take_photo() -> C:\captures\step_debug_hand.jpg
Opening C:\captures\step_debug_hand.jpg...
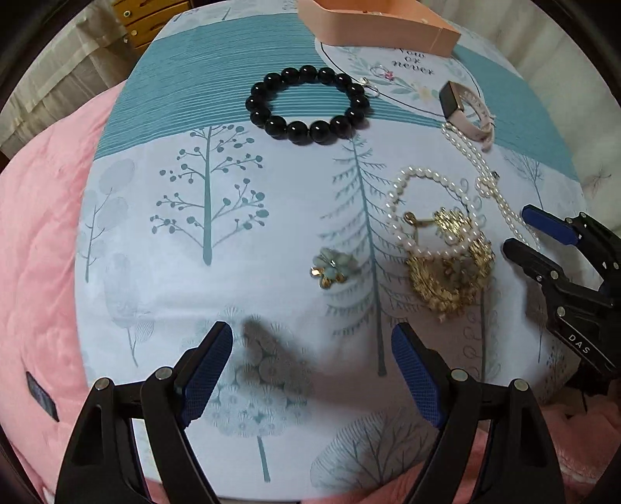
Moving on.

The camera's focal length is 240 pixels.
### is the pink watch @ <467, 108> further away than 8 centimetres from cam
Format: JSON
{"estimate": true}

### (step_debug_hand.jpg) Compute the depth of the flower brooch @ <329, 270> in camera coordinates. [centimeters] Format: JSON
{"estimate_cm": 13.8}

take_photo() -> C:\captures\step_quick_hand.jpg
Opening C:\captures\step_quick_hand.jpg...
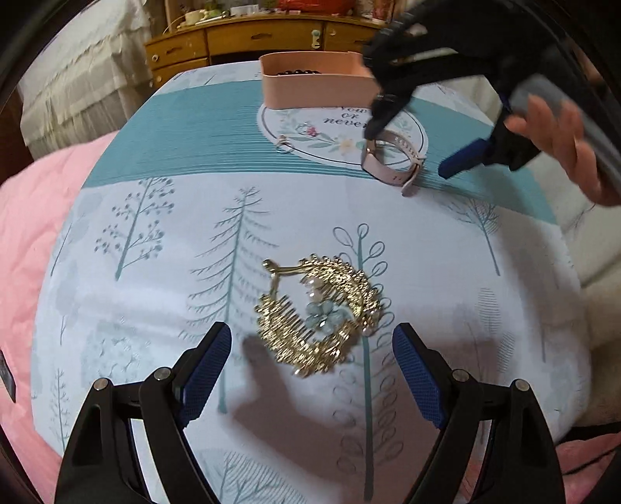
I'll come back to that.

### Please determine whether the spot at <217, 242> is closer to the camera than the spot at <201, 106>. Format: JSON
{"estimate": true}

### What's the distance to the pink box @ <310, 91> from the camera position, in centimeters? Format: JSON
{"estimate_cm": 22.5}

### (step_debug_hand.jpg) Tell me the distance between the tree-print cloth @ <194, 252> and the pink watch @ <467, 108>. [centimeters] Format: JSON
{"estimate_cm": 28.3}

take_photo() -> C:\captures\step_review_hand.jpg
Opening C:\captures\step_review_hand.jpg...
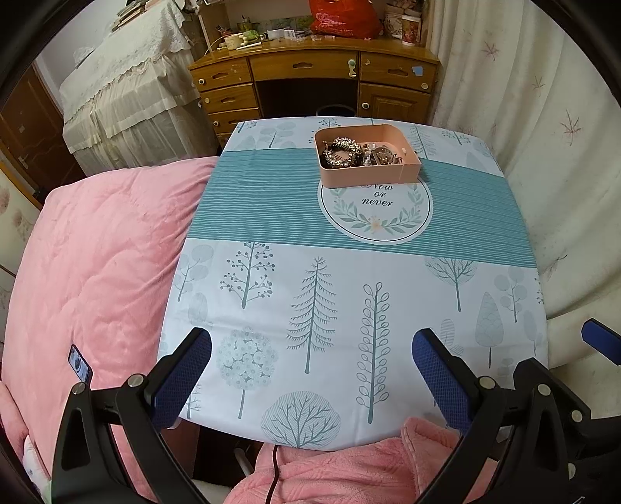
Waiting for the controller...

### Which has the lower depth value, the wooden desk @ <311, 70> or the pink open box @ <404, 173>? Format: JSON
{"estimate": "pink open box"}

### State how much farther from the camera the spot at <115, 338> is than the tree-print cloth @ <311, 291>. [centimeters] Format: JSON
{"estimate_cm": 11.8}

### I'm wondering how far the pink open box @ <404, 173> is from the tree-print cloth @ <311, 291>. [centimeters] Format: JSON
{"estimate_cm": 25.9}

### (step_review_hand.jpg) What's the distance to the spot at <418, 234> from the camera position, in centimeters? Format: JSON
{"estimate_cm": 35.2}

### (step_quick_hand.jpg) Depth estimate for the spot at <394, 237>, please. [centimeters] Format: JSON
{"estimate_cm": 16.8}

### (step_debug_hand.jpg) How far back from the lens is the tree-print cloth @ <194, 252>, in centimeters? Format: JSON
{"estimate_cm": 13.6}

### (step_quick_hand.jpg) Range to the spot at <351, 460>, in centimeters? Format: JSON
{"estimate_cm": 10.2}

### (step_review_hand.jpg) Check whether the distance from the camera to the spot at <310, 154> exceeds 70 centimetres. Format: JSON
{"estimate": false}

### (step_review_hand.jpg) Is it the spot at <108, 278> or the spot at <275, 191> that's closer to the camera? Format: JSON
{"estimate": "spot at <275, 191>"}

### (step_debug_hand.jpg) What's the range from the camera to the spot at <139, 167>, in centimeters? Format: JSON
{"estimate_cm": 14.3}

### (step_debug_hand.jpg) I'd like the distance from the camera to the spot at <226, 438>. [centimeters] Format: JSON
{"estimate_cm": 12.0}

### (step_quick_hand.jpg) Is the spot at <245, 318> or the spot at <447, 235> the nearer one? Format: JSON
{"estimate": "spot at <245, 318>"}

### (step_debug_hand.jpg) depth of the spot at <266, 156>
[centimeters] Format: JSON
{"estimate_cm": 14.7}

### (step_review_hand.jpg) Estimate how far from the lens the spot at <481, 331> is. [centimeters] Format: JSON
{"estimate_cm": 27.6}

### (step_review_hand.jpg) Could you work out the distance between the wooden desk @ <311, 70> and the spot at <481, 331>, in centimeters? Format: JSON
{"estimate_cm": 111.6}

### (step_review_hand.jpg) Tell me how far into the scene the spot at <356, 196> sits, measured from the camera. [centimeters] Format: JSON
{"estimate_cm": 39.1}

